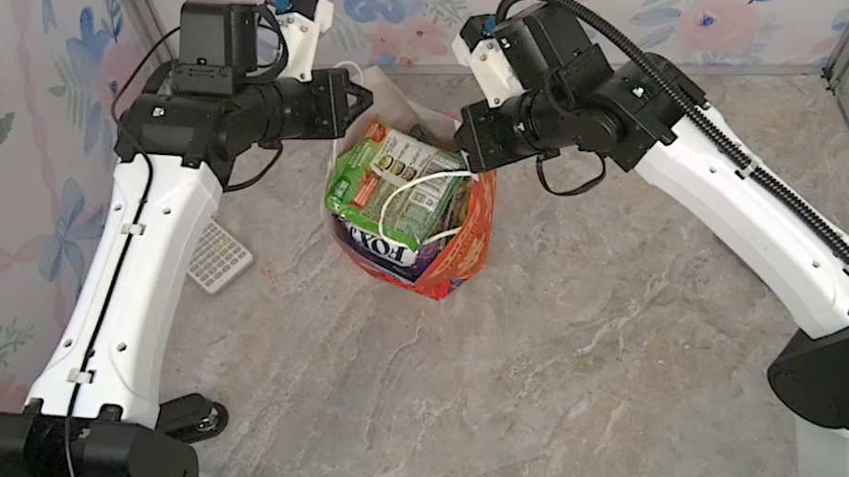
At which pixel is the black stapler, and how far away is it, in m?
(192, 417), 0.806 m
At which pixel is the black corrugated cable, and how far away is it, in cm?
(693, 85), 53.5 cm
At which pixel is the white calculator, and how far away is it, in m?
(219, 258), 0.982 m
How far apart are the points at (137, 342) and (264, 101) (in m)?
0.24
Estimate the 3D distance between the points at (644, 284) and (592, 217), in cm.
12.8
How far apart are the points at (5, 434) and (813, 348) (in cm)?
52.0
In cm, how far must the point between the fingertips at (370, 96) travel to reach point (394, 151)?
7.3
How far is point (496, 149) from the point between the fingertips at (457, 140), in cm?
10.3
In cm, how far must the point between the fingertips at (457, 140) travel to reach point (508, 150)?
10.7
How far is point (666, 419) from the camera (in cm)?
86.0
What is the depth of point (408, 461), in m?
0.82
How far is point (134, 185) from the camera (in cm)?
48.5
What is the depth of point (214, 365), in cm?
89.9
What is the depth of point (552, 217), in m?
1.05
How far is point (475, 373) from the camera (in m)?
0.90
